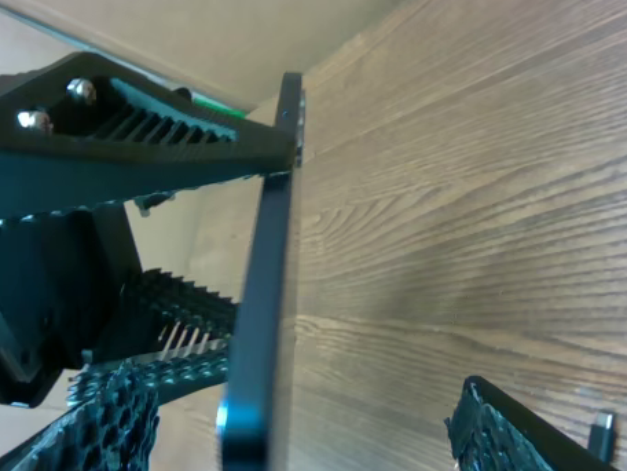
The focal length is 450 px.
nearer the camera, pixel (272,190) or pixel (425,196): pixel (272,190)
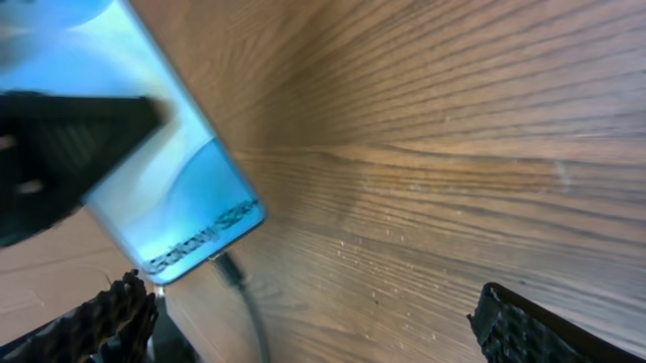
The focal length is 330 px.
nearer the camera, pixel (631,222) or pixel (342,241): pixel (631,222)
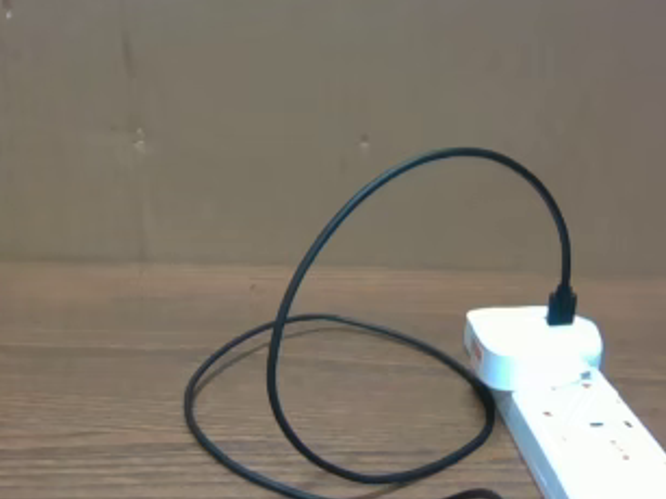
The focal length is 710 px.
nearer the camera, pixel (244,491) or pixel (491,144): pixel (244,491)
